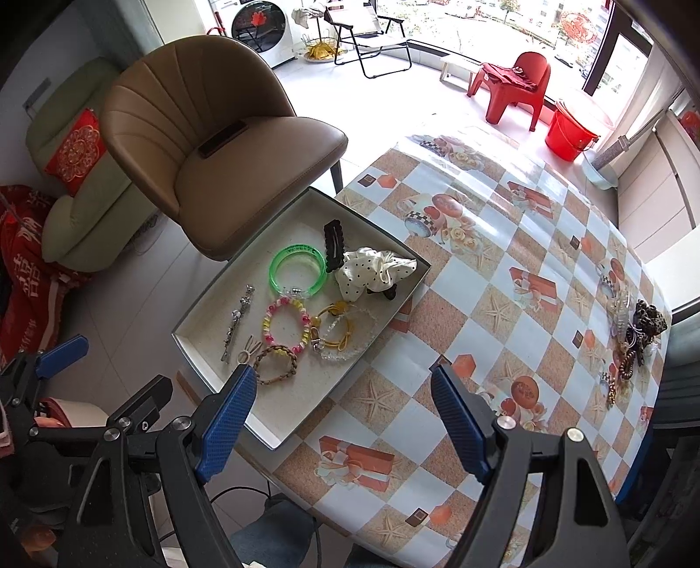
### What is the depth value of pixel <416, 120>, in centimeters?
125.3 cm

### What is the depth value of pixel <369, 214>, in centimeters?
39.3 cm

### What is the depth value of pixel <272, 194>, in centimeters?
57.9 cm

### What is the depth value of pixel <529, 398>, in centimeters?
28.9 cm

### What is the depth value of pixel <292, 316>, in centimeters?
34.5 cm

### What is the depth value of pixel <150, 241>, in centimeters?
112.5 cm

